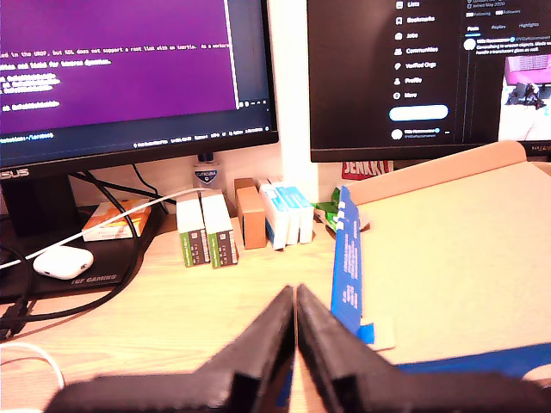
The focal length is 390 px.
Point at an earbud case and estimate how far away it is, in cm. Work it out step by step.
Location: (61, 261)
Endpoints: (36, 258), (89, 267)
Size in pixels = √((89 − 36)² + (267 − 258)²) = 54 px
True size ≈ 6.1 cm
Depth = focal length × true size / size in pixels = 390 × 6.1 / 54 = 44.1 cm
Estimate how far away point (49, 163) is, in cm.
44.4
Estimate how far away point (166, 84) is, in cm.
47.3
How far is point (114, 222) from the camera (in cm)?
52.5
